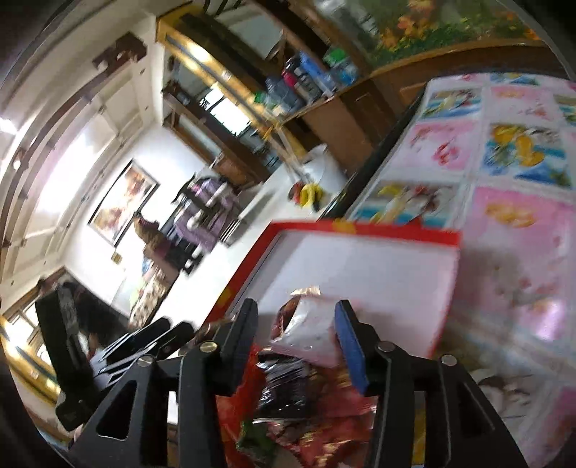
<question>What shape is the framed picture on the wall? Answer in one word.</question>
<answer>Rectangular</answer>
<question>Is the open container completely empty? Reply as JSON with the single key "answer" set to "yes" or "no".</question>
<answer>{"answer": "no"}</answer>
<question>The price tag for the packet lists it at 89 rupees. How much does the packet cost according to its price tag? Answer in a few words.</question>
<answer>89 rupees</answer>
<question>Let me know the depth of the box near x=364, y=230. Answer in m. A rough figure will do.</question>
<answer>0.2</answer>
<question>whats closer to the camera pixel x=135, y=282 or pixel x=313, y=302</question>
<answer>pixel x=313, y=302</answer>
<question>is pixel x=141, y=361 behind pixel x=183, y=156 depth-wise</question>
<answer>No.</answer>
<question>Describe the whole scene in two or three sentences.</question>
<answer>A black gripper reaches toward an open box with a red rim and pale inner walls, which holds several shiny packets. Beside it is a surface covered in colourful fabric with pink, blue and yellow patches. The room behind appears tilted and blurry, with a framed picture on a white wall and assorted items on shelves.</answer>
